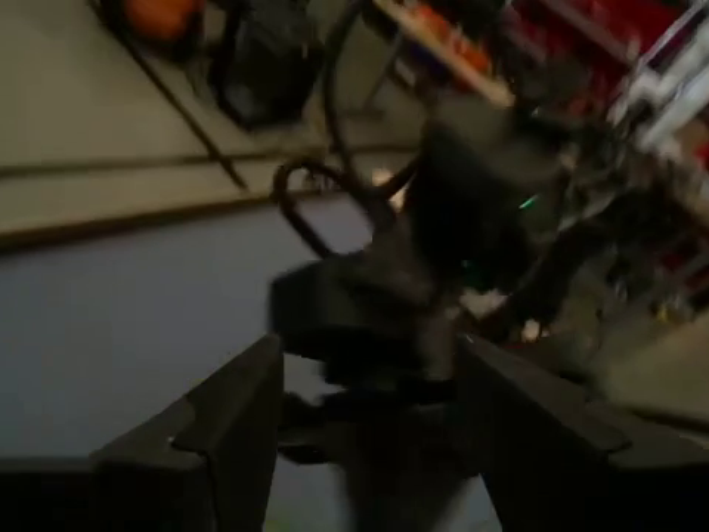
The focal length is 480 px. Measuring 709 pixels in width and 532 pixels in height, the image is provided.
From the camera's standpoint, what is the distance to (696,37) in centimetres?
252.2

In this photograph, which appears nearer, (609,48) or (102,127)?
(102,127)

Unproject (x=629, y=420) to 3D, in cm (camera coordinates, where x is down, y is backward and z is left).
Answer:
(2.1, -6.5, -3.7)

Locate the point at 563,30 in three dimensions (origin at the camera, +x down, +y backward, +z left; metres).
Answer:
(-2.067, -4.289, -1.827)

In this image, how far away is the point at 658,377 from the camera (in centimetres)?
298.4

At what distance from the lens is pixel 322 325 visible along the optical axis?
0.643 ft

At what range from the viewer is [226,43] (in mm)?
2699

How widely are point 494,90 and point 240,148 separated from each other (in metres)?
1.61

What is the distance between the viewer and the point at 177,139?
2350 mm

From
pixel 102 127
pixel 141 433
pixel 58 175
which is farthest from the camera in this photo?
pixel 102 127

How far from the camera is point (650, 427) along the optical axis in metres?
0.06

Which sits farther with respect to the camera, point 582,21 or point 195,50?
point 582,21

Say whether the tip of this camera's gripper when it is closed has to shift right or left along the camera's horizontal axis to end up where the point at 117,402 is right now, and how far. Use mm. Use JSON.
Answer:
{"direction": "left", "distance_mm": 223}

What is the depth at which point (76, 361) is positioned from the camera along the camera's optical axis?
0.43m

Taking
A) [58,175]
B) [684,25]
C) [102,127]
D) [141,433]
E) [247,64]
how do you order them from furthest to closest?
[684,25] > [247,64] > [102,127] > [58,175] > [141,433]

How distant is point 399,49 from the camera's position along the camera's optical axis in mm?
3535

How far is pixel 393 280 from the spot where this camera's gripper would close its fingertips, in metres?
0.11

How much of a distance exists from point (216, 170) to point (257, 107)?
586mm

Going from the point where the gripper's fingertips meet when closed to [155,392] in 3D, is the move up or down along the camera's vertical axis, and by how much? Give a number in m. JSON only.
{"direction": "down", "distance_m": 0.103}

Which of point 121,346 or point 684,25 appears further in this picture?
point 684,25

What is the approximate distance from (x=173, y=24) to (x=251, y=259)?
2.74 meters

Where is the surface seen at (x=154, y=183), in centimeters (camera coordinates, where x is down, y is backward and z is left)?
(-35.7, -203.7, 87.3)

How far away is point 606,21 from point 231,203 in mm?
4585

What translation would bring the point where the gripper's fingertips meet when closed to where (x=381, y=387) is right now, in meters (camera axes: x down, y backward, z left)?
(0.033, -0.101, -0.008)

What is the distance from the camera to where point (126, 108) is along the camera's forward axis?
7.538ft

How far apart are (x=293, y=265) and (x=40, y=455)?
403mm
